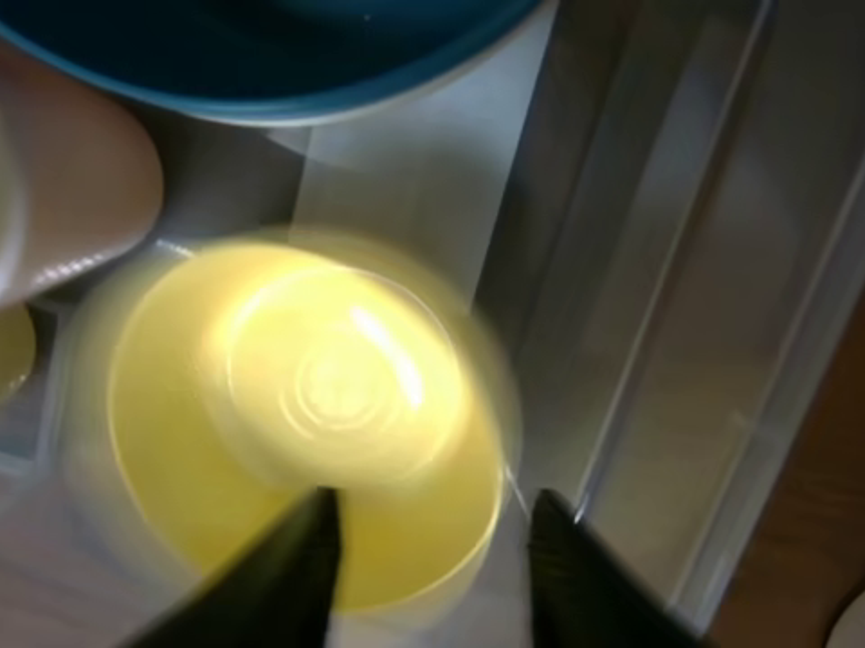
What is the separation between the fingertips and the blurred yellow bowl at (307,396)?
A) 11.3cm
B) 21.9cm
C) 42.3cm
Answer: A
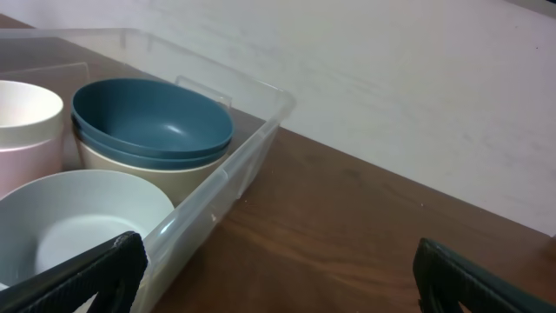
What is the separation between the fingertips and the paler bowl at (142,172)?
A) 4.9cm
B) 2.4cm
C) 20.7cm
D) 10.0cm
Answer: C
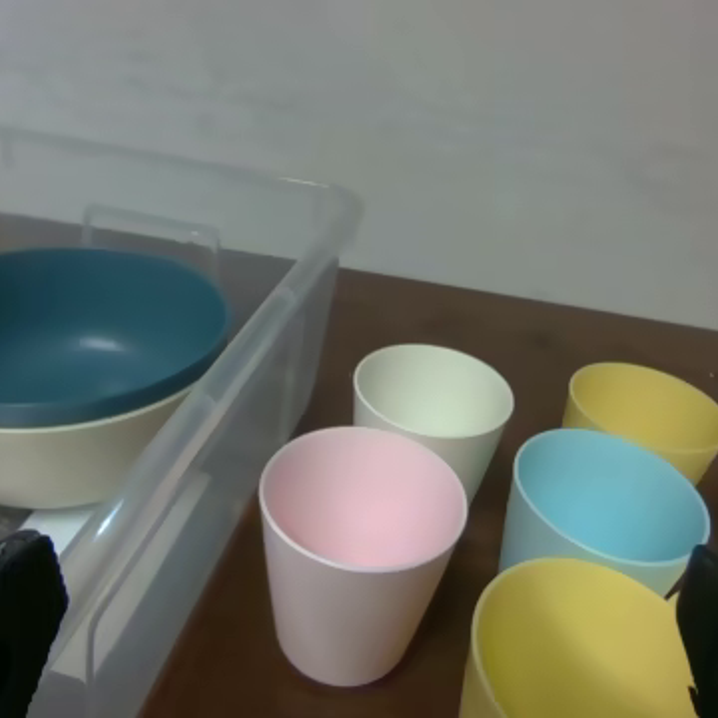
What is the separation between the fingertips and the cream bowl at (8,449)?
A) 37.0cm
B) 62.0cm
C) 13.2cm
D) 22.1cm
Answer: D
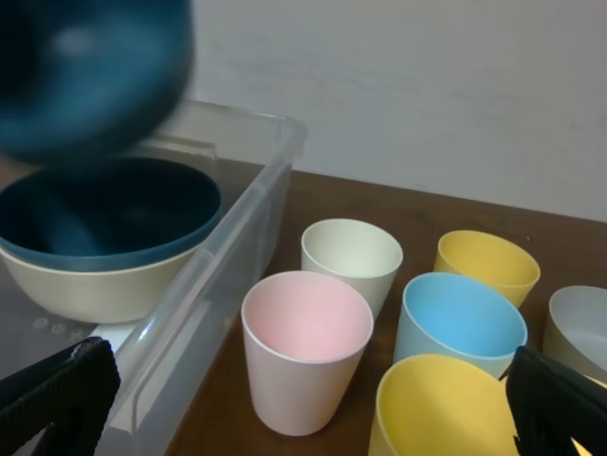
What is the separation between the fingertips and the cream bowl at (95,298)?
A) 22.8cm
B) 15.0cm
Answer: A
